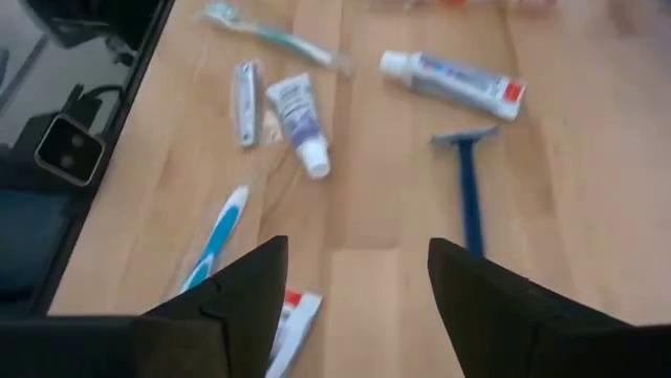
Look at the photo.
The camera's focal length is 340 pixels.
Does the left side of the frame lie nearer to the red-capped tube than the right side does?

No.

To slide the red-capped tube toward the centre of the photo, which side of it should you push on, right or left?

Right.

